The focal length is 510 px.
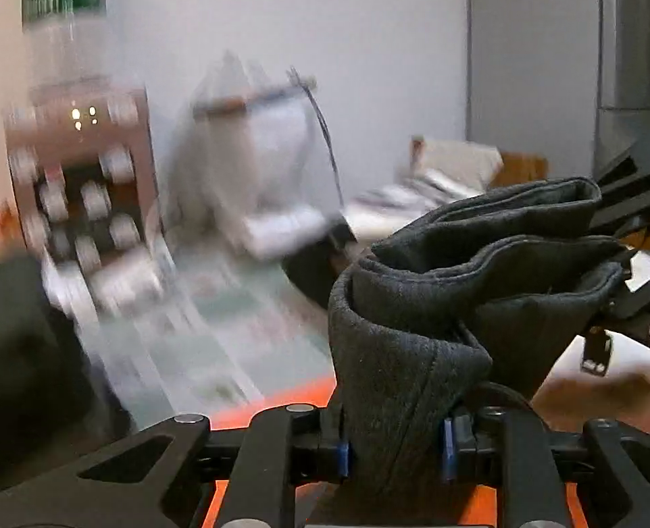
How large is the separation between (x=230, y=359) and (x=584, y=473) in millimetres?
601

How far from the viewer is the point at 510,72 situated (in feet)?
4.568

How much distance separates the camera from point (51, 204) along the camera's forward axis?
811mm

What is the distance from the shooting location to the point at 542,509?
62 mm

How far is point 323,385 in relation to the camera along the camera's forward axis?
57.8 cm

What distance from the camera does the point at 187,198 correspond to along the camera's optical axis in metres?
1.118

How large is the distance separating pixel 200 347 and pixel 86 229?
0.369 meters

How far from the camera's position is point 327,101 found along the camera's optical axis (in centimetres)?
129.9

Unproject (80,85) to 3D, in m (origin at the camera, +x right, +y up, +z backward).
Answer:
(-0.461, 0.323, -0.820)

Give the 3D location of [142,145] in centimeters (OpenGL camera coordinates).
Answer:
(-33.7, 21.3, -87.2)

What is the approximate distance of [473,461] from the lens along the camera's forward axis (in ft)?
0.298

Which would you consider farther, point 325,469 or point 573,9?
point 573,9

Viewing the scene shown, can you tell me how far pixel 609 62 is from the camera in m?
1.121

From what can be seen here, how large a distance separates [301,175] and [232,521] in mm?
860

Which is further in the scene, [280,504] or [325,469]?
[325,469]

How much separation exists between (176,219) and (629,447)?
112.4 cm

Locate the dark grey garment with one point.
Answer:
[471,281]
